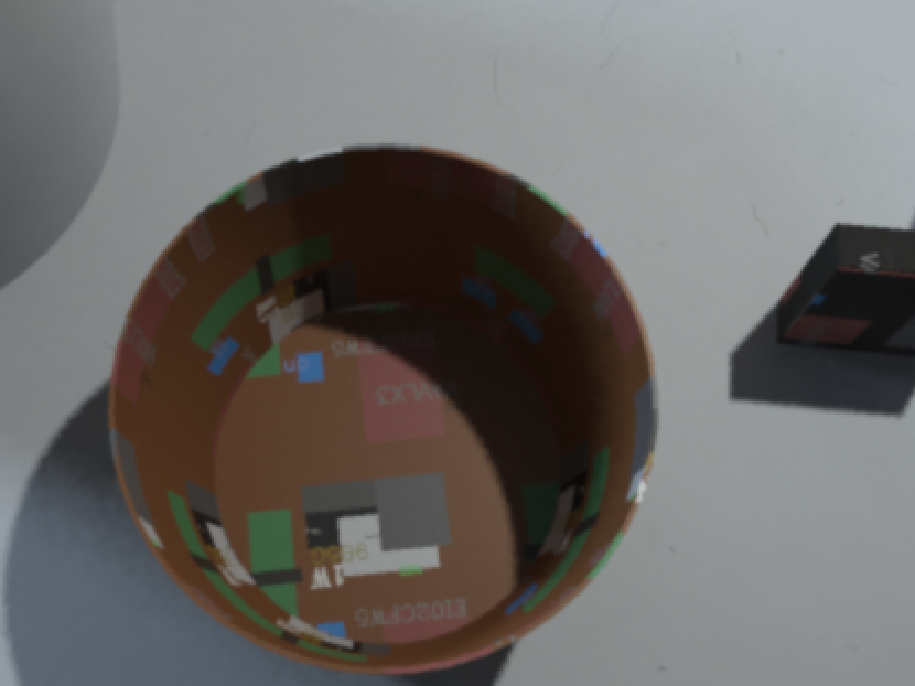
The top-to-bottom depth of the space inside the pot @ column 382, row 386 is 2.5 inches.
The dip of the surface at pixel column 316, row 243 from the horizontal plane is 79°.
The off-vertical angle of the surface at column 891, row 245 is 90°.
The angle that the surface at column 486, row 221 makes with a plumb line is 8°.
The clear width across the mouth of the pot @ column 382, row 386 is 4.2 inches.
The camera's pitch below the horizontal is 71°.
